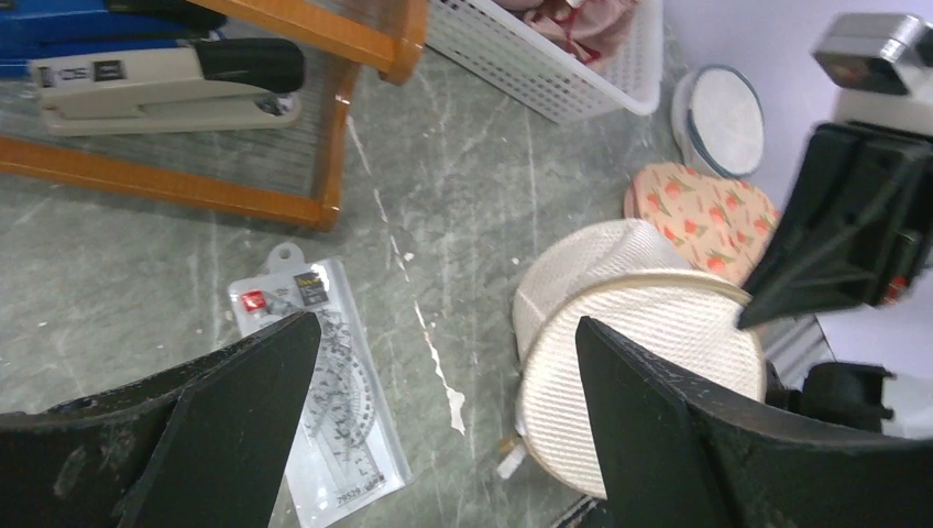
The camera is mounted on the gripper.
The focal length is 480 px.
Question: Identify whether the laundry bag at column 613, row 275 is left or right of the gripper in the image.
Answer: Right.

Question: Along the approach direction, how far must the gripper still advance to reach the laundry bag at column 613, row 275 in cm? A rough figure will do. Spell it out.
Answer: Nine centimetres.

